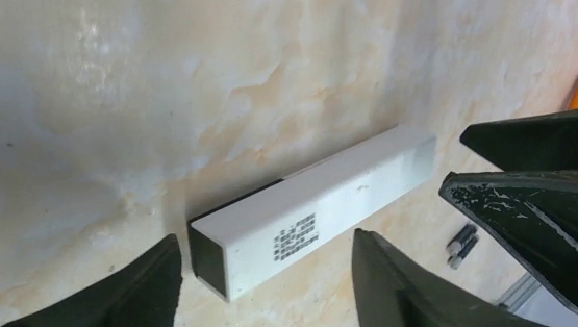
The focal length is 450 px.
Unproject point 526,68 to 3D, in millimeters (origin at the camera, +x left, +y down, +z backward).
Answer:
(-205, -82, -398)

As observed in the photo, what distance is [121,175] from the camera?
0.488 feet

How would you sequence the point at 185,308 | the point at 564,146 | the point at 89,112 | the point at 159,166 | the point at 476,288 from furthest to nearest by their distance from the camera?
the point at 476,288, the point at 564,146, the point at 185,308, the point at 159,166, the point at 89,112

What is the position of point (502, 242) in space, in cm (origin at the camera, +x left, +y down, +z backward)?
(-10.0, 3.7, -21.2)

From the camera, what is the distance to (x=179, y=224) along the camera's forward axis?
0.568 ft

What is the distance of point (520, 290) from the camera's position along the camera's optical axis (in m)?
0.691

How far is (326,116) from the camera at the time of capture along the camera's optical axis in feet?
0.715

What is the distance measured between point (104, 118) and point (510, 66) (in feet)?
1.103

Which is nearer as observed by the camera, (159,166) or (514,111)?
(159,166)

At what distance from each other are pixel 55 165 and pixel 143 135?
0.096 feet

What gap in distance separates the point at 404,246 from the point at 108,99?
25.5 centimetres

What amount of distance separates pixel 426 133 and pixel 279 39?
0.113 meters

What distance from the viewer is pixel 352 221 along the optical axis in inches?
8.47

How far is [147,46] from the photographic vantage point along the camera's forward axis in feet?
0.467

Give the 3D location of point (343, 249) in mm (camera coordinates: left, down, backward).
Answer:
(-32, 52, -270)

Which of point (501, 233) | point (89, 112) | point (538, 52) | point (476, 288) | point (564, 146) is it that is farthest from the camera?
point (476, 288)

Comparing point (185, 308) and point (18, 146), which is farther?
point (185, 308)

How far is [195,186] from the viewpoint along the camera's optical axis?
0.173 m

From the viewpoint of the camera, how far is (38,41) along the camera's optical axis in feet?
0.390

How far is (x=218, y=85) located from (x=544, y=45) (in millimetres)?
364

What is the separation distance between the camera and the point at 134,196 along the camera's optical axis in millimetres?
155

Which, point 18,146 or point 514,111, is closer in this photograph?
point 18,146

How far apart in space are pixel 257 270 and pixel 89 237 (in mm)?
63
